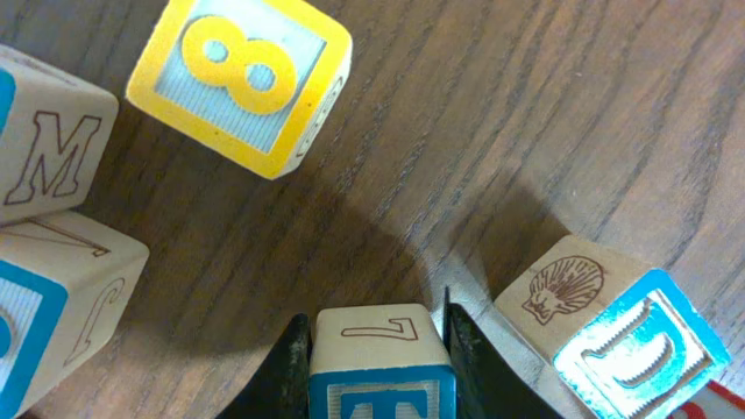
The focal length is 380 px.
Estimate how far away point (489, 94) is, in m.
0.10
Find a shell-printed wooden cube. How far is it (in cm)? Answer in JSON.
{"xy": [567, 289], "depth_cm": 8.8}
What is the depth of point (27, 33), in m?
0.09
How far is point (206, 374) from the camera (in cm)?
10.5
